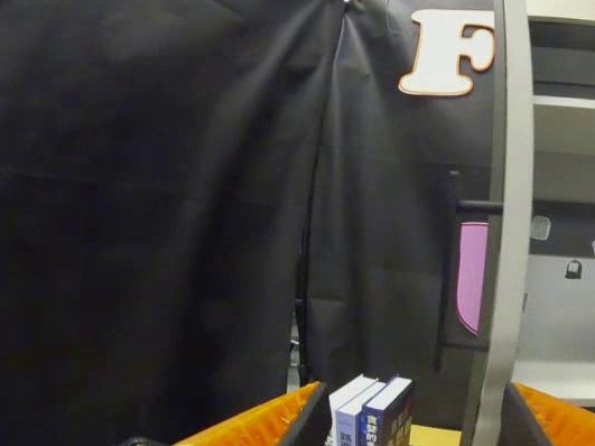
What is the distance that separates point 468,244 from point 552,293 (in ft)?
0.67

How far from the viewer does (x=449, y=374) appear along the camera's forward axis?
2.188ft

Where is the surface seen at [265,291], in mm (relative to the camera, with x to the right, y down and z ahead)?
(-71, 154, 714)

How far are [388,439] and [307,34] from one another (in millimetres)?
938

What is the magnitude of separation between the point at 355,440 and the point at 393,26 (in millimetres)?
997

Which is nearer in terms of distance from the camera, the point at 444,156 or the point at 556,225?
the point at 556,225

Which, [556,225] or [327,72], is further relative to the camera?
[327,72]

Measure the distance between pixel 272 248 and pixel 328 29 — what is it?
1.975 feet

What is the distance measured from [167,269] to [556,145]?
0.72 metres

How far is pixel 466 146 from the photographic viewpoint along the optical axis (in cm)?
64.8

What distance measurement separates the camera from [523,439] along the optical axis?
0.08 meters

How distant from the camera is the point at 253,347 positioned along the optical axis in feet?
2.30

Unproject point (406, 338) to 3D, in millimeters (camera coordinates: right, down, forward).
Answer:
(223, 288, 712)

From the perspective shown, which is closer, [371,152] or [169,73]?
[169,73]

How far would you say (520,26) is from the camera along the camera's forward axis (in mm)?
159

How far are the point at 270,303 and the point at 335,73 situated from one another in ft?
1.97

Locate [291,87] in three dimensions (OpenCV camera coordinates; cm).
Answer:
(-2.9, -32.4, 72.5)

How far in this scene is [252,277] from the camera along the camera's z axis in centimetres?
70.9

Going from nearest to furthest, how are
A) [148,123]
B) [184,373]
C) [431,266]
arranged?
[148,123] → [184,373] → [431,266]

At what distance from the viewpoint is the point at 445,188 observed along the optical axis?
2.215 feet

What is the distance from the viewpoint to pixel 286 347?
72.5cm

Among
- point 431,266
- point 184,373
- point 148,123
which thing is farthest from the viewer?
point 431,266

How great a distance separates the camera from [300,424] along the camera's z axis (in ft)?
0.35
